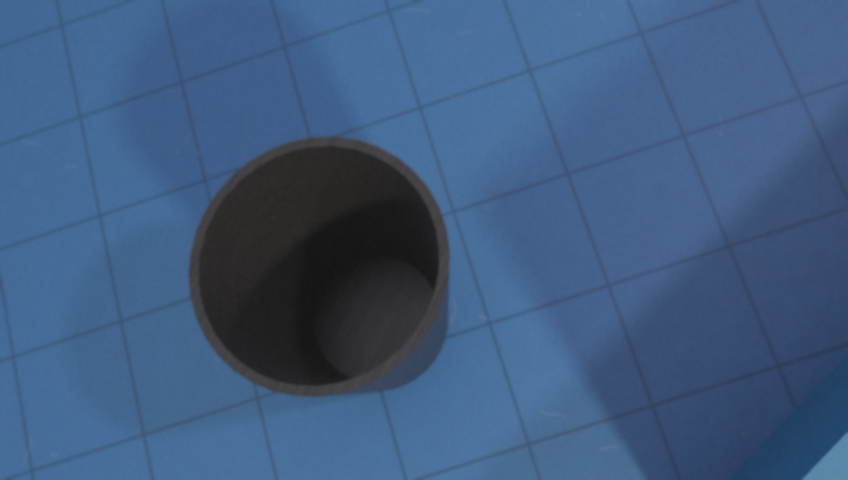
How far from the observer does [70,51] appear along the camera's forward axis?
0.407m

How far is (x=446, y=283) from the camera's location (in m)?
0.262

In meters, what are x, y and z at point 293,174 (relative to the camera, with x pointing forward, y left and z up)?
(0.291, 0.040, 0.020)

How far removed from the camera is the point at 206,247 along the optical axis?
0.278 metres

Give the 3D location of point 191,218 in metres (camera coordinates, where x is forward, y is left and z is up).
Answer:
(0.378, 0.092, 0.009)

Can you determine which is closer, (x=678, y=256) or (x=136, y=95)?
(x=678, y=256)

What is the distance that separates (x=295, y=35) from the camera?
39.3 centimetres

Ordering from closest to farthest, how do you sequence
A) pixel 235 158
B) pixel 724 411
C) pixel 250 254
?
1. pixel 250 254
2. pixel 724 411
3. pixel 235 158

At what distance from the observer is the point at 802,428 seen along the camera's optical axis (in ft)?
0.894

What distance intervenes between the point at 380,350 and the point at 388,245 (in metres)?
0.039

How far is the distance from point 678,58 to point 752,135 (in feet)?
0.135

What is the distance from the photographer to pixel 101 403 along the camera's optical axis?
0.363 meters

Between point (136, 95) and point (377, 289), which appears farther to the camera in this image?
point (136, 95)

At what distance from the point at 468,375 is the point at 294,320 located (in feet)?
0.217

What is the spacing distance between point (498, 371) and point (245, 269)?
10.1cm

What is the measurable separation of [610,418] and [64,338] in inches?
8.32

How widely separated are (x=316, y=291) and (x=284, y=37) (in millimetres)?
112

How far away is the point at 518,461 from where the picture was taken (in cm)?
33.5

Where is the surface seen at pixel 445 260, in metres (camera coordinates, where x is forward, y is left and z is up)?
(0.264, -0.006, -0.006)

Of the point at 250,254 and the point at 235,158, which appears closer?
the point at 250,254

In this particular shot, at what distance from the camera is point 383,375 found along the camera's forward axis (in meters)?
0.258

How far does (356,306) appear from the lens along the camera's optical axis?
354 millimetres

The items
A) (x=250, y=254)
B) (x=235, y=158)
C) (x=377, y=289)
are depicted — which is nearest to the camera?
(x=250, y=254)
